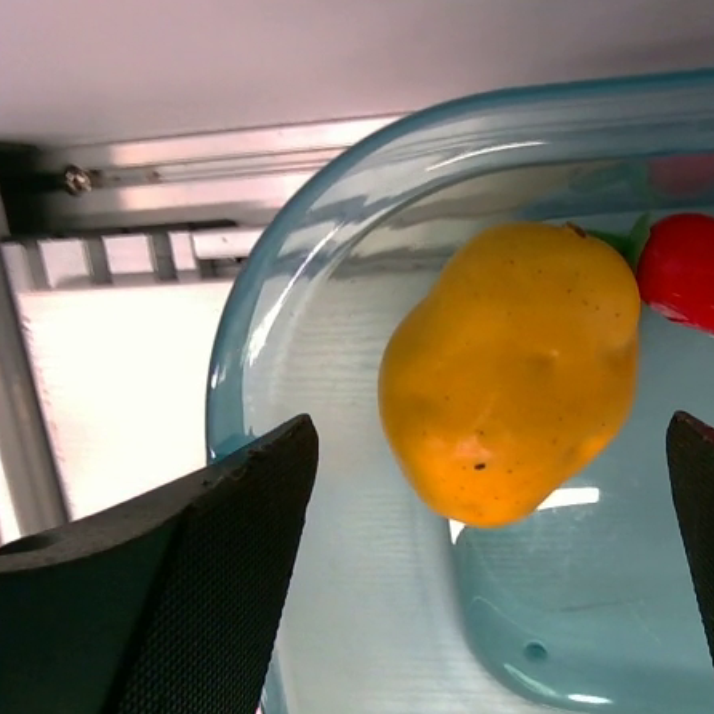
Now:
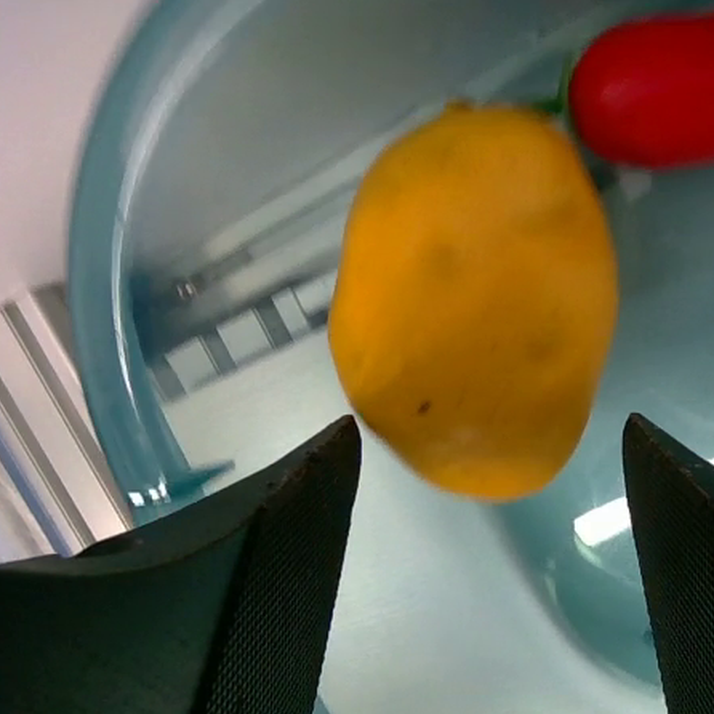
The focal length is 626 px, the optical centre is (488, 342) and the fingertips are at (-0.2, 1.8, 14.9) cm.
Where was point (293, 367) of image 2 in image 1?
[170, 303]
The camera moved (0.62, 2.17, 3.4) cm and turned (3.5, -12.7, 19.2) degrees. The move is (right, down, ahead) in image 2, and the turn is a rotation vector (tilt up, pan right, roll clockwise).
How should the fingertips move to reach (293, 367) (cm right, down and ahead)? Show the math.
Match in image 1: (170, 303)
Lens distortion: small
Without the rotation = (170, 303) rotated by (-3.5, 12.7, -19.2) degrees = (337, 419)
Shift in y = 419 - 367 = 52 px
Pixels from centre = 419 - 342 = 77 px
Depth = (focal length * move down - pixels from centre * move ahead) / shift = (626 * 2.17 - 77 * 3.4) / 52 = (1358.42 - 261.8) / 52 = 1096.62 / 52 = 21.1 cm
Right of the camera = (x - centre x) * depth / focal length = (293 - 488) * 21.1 / 626 = -6.6 cm
Down from the camera = (y - centre y) * depth / focal length = (367 - 342) * 21.1 / 626 = 0.8 cm
Offset = (right, down, depth) - fingertips = (-6.6, 0.8, 21.1) - (-0.2, 1.8, 14.9) = (-6.4, -1.0, 6.2) cm
Between the fingers? no
